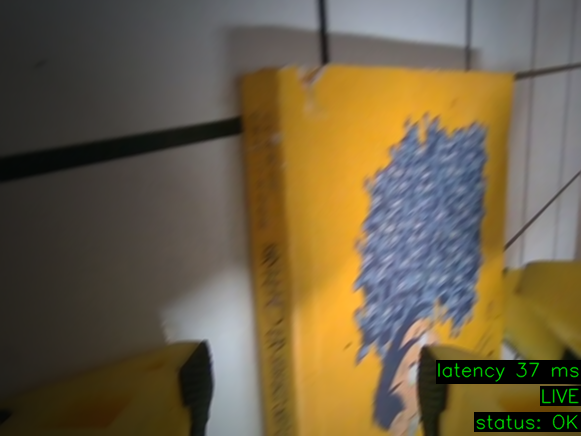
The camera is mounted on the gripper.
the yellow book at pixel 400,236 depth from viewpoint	134 mm.
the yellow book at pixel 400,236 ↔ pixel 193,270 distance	66 mm.
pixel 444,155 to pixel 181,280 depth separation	52 mm.
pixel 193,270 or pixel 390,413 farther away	Pixel 390,413.
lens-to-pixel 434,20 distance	160 mm.
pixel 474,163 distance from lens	168 mm.
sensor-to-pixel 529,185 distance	287 mm.
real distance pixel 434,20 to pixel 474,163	55 mm.
